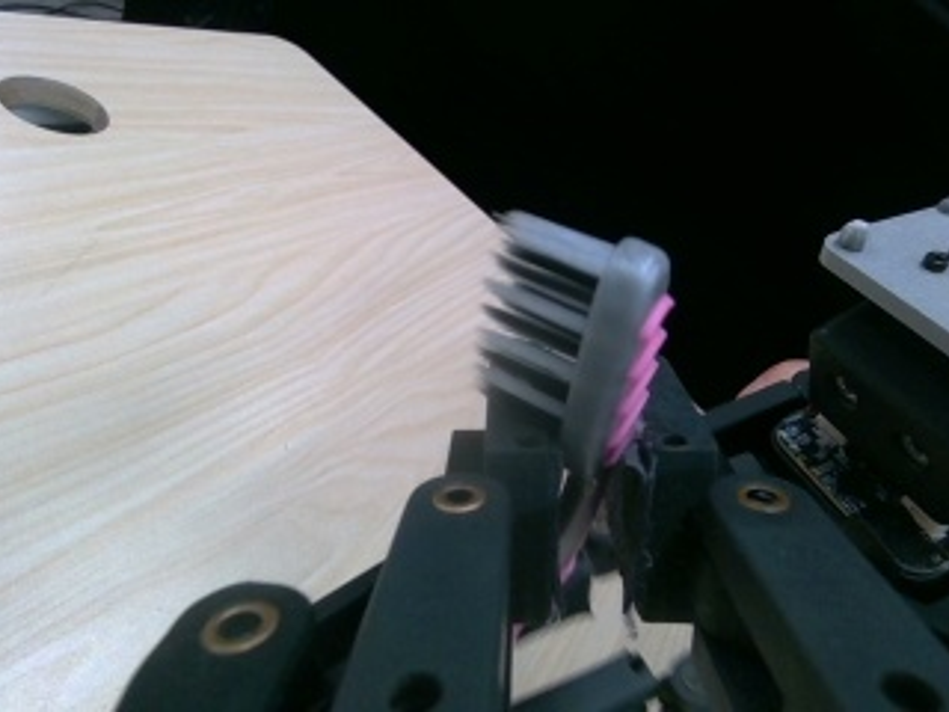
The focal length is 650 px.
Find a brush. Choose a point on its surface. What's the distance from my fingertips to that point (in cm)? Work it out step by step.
Where the fingertips would meet: pixel (568, 399), depth ~ 11.4 cm
Brush: pixel (570, 339), depth ~ 8.7 cm
Forward = object depth - fingertip depth = 8.7 - 11.4 = -2.7 cm
Right of the fingertips ~ -0.2 cm
Down from the fingertips ~ -1.0 cm
Distance = sqrt(forward**2 + right**2 + down**2) = sqrt((-2.7)**2 + (-0.2)**2 + (-1.0)**2) = 2.9 cm
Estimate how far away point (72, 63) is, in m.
0.378
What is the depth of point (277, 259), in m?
0.364
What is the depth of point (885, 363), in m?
0.139
